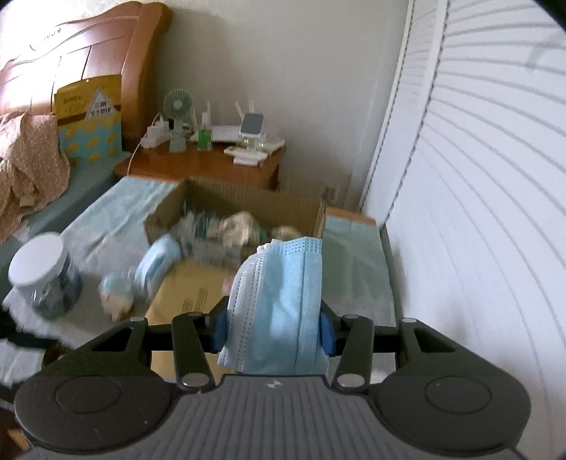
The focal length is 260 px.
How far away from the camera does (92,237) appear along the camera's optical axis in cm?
37.3

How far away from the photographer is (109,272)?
0.324 m

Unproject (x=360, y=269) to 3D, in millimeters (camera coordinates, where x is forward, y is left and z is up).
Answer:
(381, -129, -38)

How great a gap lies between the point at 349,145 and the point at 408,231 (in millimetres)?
634

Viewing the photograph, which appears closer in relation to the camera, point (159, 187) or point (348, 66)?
point (159, 187)

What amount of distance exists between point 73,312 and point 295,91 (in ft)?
3.002

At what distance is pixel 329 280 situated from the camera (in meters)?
0.357

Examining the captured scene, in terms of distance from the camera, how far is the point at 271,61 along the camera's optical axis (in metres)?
0.776

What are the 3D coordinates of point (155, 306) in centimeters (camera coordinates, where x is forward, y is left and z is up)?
(22.7, 11.2, -5.9)

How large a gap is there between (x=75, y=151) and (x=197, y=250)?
767mm

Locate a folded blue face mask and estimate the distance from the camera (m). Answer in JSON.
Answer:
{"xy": [278, 301], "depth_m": 0.128}

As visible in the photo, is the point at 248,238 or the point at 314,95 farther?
the point at 314,95

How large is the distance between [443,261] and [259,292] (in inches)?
9.56

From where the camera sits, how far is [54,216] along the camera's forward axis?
0.534m

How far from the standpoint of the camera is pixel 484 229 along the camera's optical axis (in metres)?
0.191

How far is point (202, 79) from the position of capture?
0.849 metres

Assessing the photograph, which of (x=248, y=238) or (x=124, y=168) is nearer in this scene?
(x=248, y=238)

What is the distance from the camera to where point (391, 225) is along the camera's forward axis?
48.1cm

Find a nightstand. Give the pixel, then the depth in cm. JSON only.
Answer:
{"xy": [212, 163], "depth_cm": 74.6}
